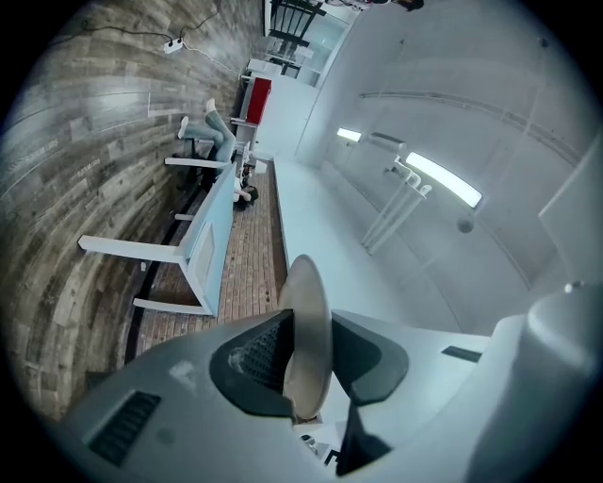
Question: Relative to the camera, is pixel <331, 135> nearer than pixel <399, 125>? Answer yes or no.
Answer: no

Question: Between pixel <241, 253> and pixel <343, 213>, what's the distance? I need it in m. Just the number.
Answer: 2.16

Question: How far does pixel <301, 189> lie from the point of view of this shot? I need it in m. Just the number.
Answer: 3.03

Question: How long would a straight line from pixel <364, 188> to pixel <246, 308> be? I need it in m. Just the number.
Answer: 3.02

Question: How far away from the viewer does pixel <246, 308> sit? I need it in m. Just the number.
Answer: 1.15

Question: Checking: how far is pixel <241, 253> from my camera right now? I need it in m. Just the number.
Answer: 1.54

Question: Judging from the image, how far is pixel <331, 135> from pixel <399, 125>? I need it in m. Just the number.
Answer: 2.40

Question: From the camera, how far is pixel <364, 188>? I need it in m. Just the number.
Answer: 2.83

